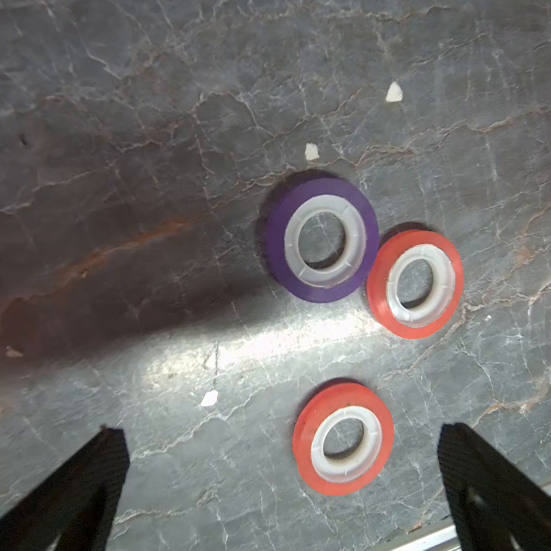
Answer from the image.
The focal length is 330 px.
(1) How wide is the purple roll @ 324,195, for grasping purposes? A rough figure will do. Answer in a sentence.
Solution: To grasp the purple roll @ 324,195, the gripper must open about 53mm.
